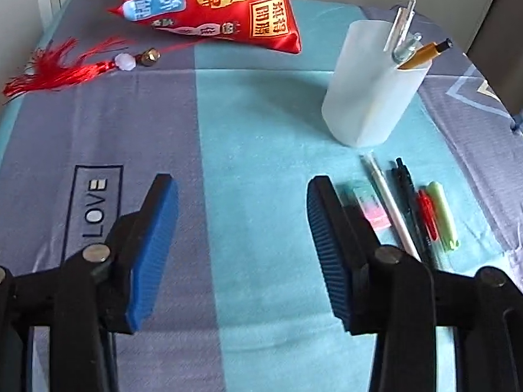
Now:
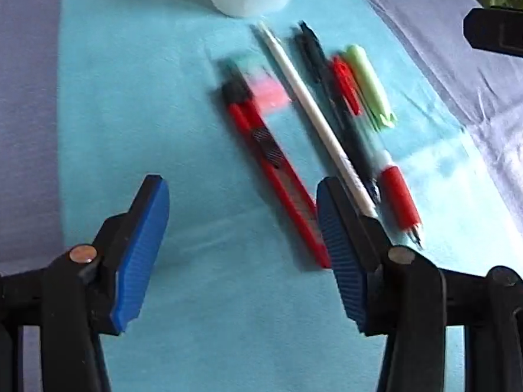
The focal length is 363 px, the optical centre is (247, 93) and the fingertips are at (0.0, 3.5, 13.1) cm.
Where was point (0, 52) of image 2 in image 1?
[140, 139]
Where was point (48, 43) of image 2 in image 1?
[190, 143]
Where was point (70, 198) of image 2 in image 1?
[220, 285]
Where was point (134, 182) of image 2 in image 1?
[272, 279]
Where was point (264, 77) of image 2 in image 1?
[373, 206]
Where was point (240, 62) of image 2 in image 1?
[356, 191]
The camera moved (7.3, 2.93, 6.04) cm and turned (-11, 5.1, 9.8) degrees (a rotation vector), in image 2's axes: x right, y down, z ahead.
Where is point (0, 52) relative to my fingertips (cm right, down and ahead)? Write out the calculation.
Match in image 1: (140, 139)
Lens distortion: too large to triangulate
Depth: about 22.3 cm
Right of the camera: about -18.3 cm
Down from the camera: about -3.0 cm
From the fingertips = (right, down, depth) - fingertips = (-18.3, -3.0, 22.3) - (0.0, 3.5, 13.1) = (-18.3, -6.5, 9.2) cm
Between the fingers? no
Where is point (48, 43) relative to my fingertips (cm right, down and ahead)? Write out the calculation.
Match in image 1: (190, 143)
Lens distortion: too large to triangulate
Depth: about 23.2 cm
Right of the camera: about -14.3 cm
Down from the camera: about -3.5 cm
From the fingertips = (right, down, depth) - fingertips = (-14.3, -3.5, 23.2) - (0.0, 3.5, 13.1) = (-14.3, -7.0, 10.1) cm
Between the fingers? no
